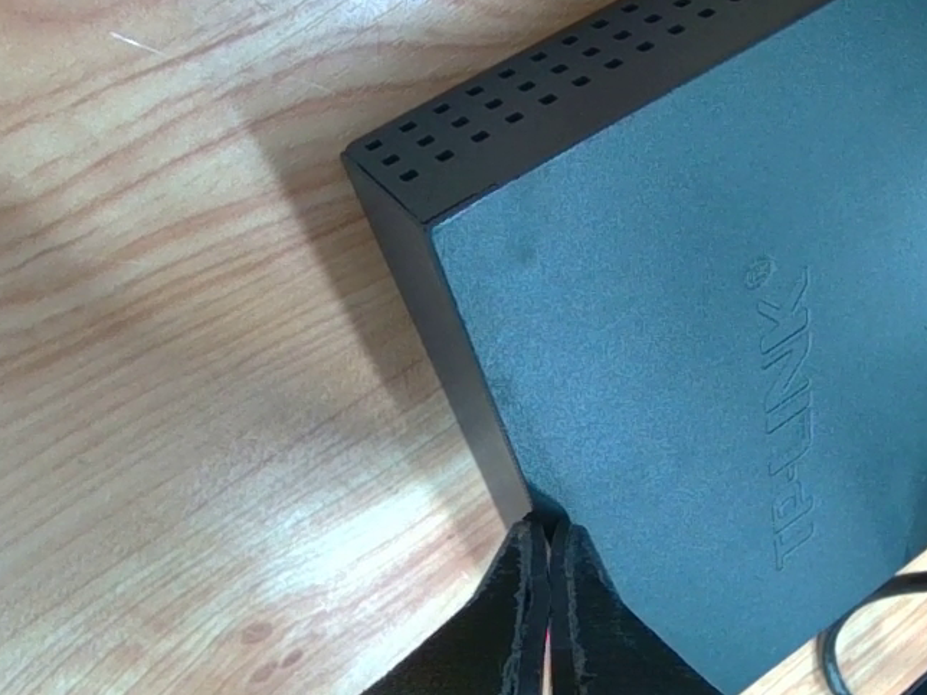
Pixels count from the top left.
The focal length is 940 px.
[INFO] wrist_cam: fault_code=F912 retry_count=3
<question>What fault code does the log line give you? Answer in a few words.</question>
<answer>Fault code F912</answer>
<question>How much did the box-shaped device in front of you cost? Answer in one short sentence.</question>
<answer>I can't tell its price from the photo.</answer>
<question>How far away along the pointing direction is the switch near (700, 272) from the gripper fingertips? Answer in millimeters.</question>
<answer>The fingertips would draw level with the switch near (700, 272) after a forward move of 21 mm.</answer>
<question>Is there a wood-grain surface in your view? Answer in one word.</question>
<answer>Yes</answer>
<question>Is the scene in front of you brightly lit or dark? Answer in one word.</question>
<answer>Bright</answer>
